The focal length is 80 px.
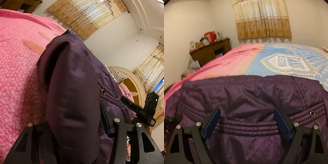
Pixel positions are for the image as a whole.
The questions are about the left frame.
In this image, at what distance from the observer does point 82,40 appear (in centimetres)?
198.4

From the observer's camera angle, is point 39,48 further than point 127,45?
No

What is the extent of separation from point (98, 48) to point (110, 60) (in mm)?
525

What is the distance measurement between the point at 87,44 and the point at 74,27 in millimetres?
651

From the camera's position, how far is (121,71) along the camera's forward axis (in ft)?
5.559

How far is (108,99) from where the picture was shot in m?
0.176

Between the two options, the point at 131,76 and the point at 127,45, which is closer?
the point at 131,76

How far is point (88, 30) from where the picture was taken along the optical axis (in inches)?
69.38

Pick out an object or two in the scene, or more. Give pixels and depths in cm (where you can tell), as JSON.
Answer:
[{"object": "pink patterned bedspread", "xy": [10, 75]}, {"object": "round headboard", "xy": [133, 83], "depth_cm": 132.6}]

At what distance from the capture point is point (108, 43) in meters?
2.188

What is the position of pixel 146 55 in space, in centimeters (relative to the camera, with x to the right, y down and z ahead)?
(173.5, -76.3, 144.7)

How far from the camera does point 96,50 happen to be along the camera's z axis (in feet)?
7.637

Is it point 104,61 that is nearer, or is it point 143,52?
point 143,52

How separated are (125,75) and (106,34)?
1379 mm

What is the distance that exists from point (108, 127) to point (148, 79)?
5.609 ft

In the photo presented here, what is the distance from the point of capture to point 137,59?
1575 millimetres

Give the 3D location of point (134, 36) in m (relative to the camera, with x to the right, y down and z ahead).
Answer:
(1.863, -1.674, 1.953)

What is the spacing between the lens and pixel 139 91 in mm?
1154
